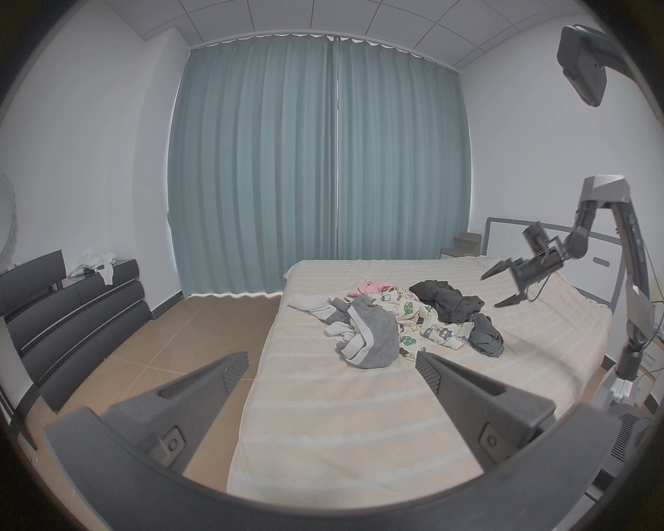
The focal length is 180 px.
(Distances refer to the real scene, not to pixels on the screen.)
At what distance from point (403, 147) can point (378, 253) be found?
1141 millimetres

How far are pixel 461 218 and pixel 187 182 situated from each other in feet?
9.95

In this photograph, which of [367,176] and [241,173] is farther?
[367,176]

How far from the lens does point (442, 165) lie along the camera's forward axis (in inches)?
65.08

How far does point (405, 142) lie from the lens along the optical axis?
1.53m

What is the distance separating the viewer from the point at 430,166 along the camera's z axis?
1.64 m

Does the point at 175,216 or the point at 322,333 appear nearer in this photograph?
the point at 322,333

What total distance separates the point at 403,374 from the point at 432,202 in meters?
1.93

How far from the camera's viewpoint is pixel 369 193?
1.63 m

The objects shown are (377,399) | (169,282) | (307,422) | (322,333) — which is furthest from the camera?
(169,282)

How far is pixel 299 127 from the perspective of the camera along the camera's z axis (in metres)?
1.36

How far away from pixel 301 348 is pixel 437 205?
2.04 meters

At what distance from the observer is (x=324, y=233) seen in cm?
164.6

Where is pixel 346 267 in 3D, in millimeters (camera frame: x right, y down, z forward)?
(103, 15, 1256)

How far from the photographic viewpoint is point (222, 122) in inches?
48.26

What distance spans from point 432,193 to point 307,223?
1.39m

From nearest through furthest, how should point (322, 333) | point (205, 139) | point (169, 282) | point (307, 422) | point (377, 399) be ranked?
point (307, 422) < point (377, 399) < point (322, 333) < point (205, 139) < point (169, 282)

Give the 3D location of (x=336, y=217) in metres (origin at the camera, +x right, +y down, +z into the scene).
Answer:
(0.045, -0.442, 1.618)

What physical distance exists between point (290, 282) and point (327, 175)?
106.4cm

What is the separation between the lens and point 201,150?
1.26 meters

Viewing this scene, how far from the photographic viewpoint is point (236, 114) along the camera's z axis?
1.23 metres

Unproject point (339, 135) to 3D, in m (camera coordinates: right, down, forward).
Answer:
(0.071, -1.200, 1.425)

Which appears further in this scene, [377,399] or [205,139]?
[205,139]
